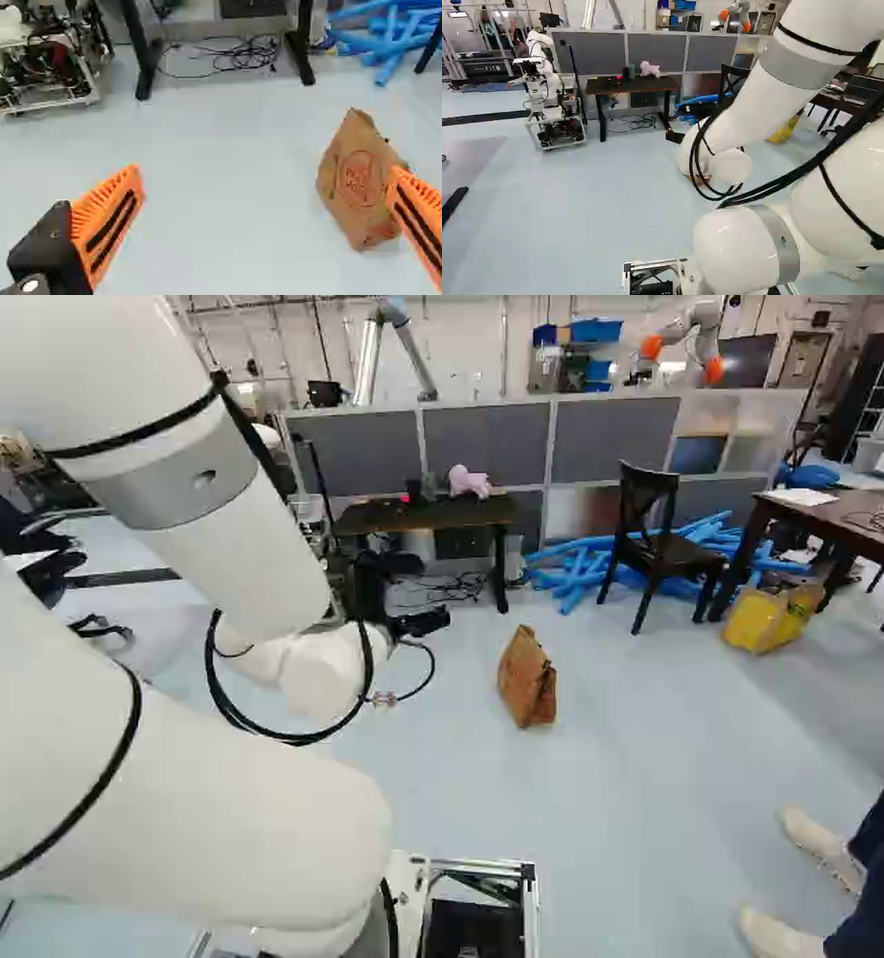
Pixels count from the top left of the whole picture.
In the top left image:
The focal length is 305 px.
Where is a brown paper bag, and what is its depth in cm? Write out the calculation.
Position in the image: (357, 180)
Edge pixels: (333, 137), (398, 234)
Apparent span = √((398 − 333)² + (234 − 137)²) = 117 px
Real span ≈ 37.3 cm
Depth = focal length × real span / apparent span = 305 × 37.3 / 117 = 97.2 cm
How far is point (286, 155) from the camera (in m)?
1.315
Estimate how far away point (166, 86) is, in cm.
168.6
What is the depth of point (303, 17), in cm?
164.4
